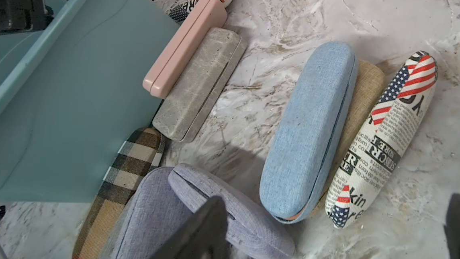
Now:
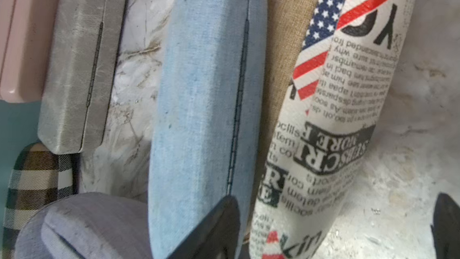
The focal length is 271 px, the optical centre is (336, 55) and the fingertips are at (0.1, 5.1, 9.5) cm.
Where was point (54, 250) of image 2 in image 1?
[180, 189]
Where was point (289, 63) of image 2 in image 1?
[360, 112]
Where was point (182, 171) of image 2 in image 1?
[304, 146]
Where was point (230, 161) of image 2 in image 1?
[326, 149]
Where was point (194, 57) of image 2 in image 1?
[322, 93]
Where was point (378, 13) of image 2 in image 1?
[416, 96]
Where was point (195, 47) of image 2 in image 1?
[323, 89]
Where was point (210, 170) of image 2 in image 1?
[318, 149]
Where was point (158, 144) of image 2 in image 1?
[284, 134]
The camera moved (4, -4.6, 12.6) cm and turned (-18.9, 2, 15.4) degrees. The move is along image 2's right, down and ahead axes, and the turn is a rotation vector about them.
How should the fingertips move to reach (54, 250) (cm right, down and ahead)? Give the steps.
Match in image 1: (180, 189)
Lens distortion: small
With the camera's turn undone = (180, 189) rotated by (18.9, -2, -15.4) degrees = (213, 125)
Disparity in x = 213 - 54 = 159 px
Pixels from centre = 213 - 336 = -123 px
Depth = (focal length × move right - pixels from centre × move ahead) / disparity = (271 × 4 - (-123) × 12.6) / 159 = (1084 - (-1549.8)) / 159 = 2633.8 / 159 = 16.6 cm
Right of the camera ≈ -17.3 cm
Down from the camera ≈ 11.2 cm
From the fingertips = (right, down, depth) - fingertips = (-17.3, 11.2, 16.6) - (0.1, 5.1, 9.5) = (-17.4, 6.1, 7.1) cm
Would the fingertips close on that exact spot? no
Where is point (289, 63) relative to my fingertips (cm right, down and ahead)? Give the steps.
Match in image 1: (360, 112)
Lens distortion: small
With the camera's turn undone = (360, 112) rotated by (18.9, -2, -15.4) degrees = (352, 16)
Disparity in x = 352 - 289 = 63 px
Pixels from centre = 352 - 336 = 16 px
Depth = (focal length × move right - pixels from centre × move ahead) / disparity = (271 × 4 - 16 × 12.6) / 63 = (1084 - 201.6) / 63 = 882.4 / 63 = 14.0 cm
Right of the camera = (x - centre x) × depth / focal length = (289 - 336) × 14.0 / 271 = -2.4 cm
Down from the camera = (y - centre y) × depth / focal length = (63 - 55) × 14.0 / 271 = 0.4 cm
From the fingertips = (right, down, depth) - fingertips = (-2.4, 0.4, 14.0) - (0.1, 5.1, 9.5) = (-2.5, -4.7, 4.5) cm
Would the fingertips close on that exact spot? no
